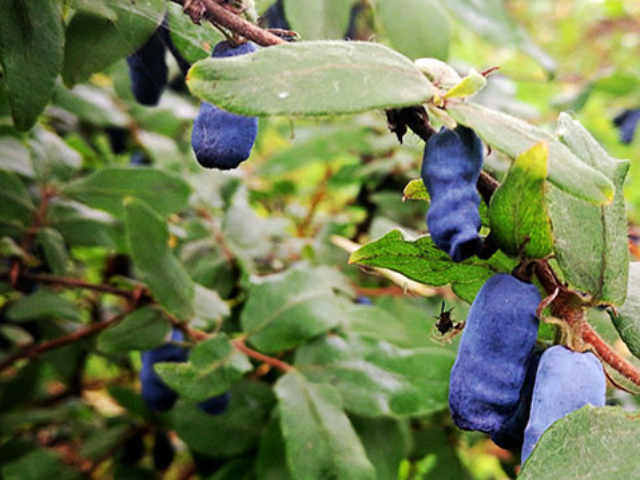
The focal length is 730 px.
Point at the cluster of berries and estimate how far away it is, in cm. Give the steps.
Pixel: (499, 318)
Opposite edges: (437, 134), (539, 439)
Apparent span = sqrt((539 - 437)^2 + (439 - 134)^2) = 322 px
True span ≈ 3.8 cm
Depth = focal length * true span / apparent span = 730 * 3.8 / 322 = 8.6 cm
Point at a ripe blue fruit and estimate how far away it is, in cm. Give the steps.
Pixel: (493, 354)
Opposite edges: (474, 429), (513, 277)
Apparent span = sqrt((513 - 474)^2 + (429 - 277)^2) = 157 px
True span ≈ 1.9 cm
Depth = focal length * true span / apparent span = 730 * 1.9 / 157 = 8.8 cm
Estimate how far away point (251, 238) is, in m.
0.201
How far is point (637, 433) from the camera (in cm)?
8.8
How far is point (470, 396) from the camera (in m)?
0.087
